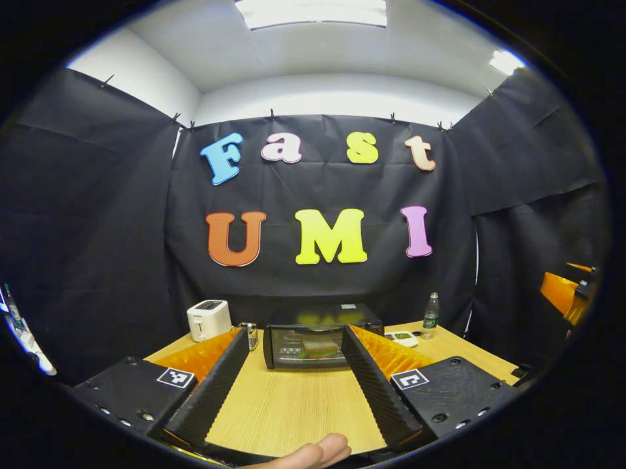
The white toaster near (208,318) and the point at (301,247): distance? Report lengths in inches. -> 21.0 inches.
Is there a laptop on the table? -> No, there is no laptop on the table.
Determine whether the point at (260,164) or the point at (273,85) is closer to the camera. -> The point at (260,164).
What is the depth value of the black electric oven near (306,345)? Report lengths in inches. -> 19.3 inches.
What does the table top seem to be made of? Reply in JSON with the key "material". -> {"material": "wood"}
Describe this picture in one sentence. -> A two-jawed gripper reaches over a wooden table holding a black oven, a white toaster and a bottle, with colourful letters spelling "Fast UMI" on the black curtain behind.
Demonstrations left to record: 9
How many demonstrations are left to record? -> 9 demonstrations
Which of the point at (301,247) or the white toaster near (208,318) is the shorter distance from the camera? -> The white toaster near (208,318).
